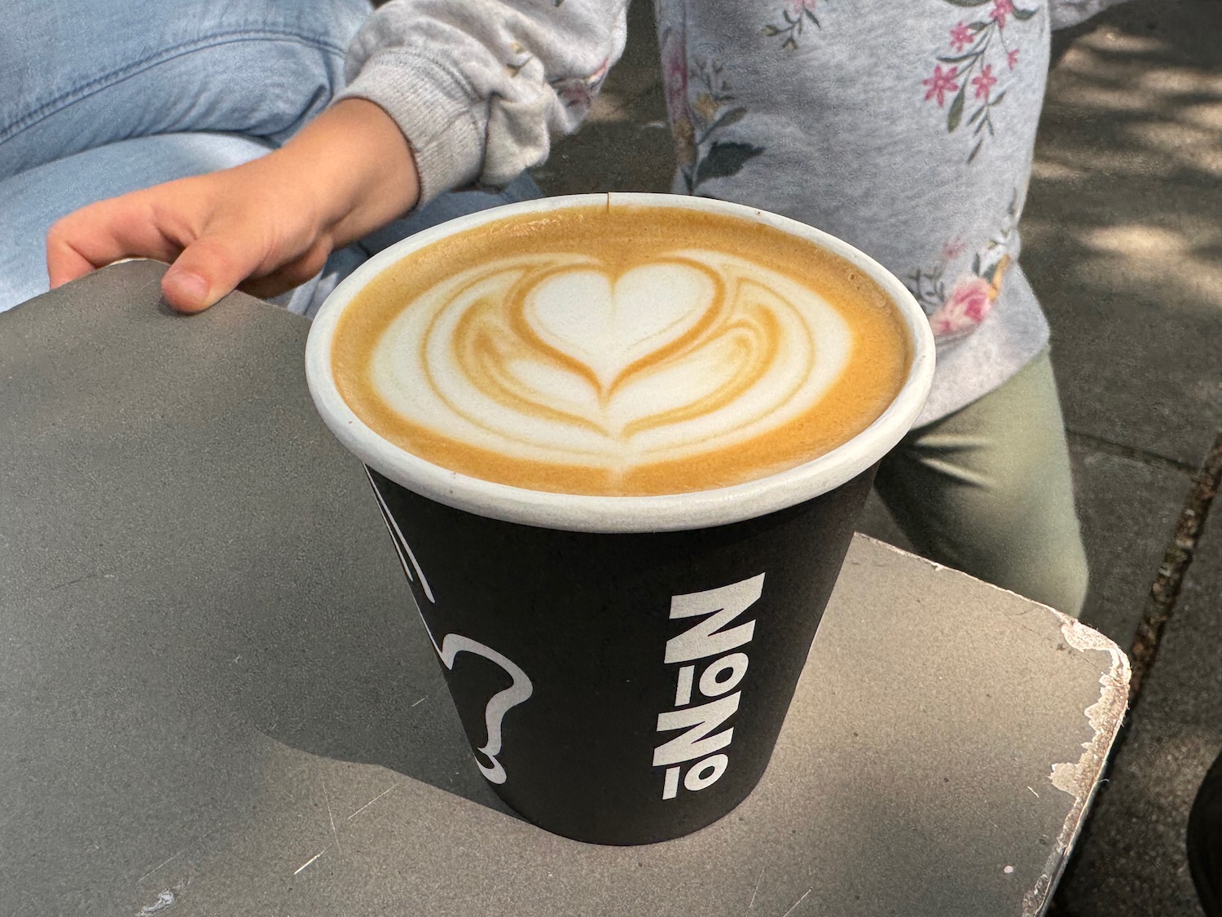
Query: Give me the range from the camera to the white cup rim at (618, 506).
A) 8 in B) 4 in
Result: A)
Query: I'd like the real length of the white cup rim at (618, 506), please.
A) 5 in B) 3 in
Result: B)
Query: Tell me the distance from the viewpoint to the black paper coffee cup at (620, 601).
A) 8 in B) 5 in
Result: A)
Query: What width must the gripper clear to close on the black paper coffee cup at (620, 601)?
A) 5 in B) 2 in C) 3 in
Result: C)
